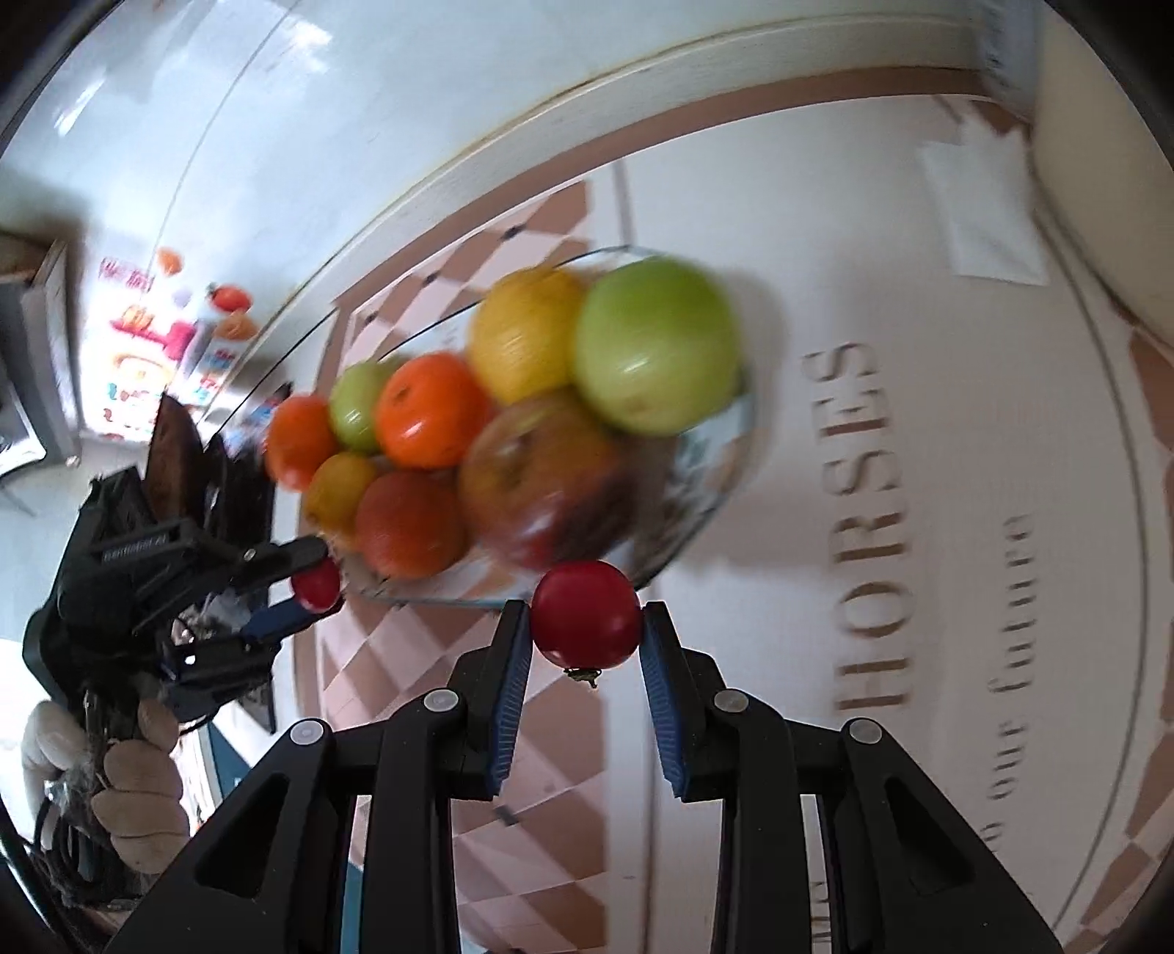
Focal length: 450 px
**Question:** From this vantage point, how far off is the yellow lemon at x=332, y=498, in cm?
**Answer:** I'd say 22.1 centimeters.

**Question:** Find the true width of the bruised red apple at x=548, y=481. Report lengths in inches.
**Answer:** 2.4 inches wide.

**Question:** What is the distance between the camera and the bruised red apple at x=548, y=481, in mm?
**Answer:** Somewhere near 140 millimeters.

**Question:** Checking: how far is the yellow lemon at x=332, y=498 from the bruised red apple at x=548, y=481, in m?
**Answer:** Roughly 0.151 meters.

